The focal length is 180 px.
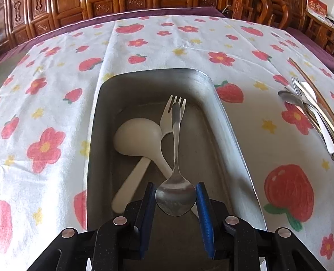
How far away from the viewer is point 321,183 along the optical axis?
162mm

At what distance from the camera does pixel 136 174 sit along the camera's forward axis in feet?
0.553

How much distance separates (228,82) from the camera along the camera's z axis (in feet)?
0.887

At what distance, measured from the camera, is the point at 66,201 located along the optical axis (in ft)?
0.520

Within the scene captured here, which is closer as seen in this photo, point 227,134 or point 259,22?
point 227,134

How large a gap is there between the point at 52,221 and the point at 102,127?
11.9cm

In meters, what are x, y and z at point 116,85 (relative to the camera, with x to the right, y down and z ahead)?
(-0.060, -0.058, 0.194)

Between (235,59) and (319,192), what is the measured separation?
0.289 meters

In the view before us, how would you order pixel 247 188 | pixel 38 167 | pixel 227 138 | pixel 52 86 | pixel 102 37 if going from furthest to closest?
pixel 102 37 → pixel 52 86 → pixel 38 167 → pixel 227 138 → pixel 247 188

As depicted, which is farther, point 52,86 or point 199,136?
point 52,86

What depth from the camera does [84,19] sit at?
90.8 centimetres

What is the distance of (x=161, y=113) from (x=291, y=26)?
5.250 ft

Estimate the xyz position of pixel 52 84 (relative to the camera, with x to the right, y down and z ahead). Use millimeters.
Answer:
(-223, -100, 279)

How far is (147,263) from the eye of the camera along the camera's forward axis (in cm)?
12.7

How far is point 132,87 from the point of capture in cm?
20.6

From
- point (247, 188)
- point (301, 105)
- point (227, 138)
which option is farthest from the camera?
point (301, 105)

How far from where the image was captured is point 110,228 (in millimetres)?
69

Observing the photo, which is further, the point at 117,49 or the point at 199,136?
the point at 117,49

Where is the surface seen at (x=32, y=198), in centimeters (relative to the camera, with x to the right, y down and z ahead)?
(-16.5, 7.4, 15.6)

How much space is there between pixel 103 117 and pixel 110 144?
0.100 ft

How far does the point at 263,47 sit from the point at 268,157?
35.1 cm

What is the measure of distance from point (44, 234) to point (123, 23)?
54.7cm

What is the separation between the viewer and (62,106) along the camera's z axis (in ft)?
0.791
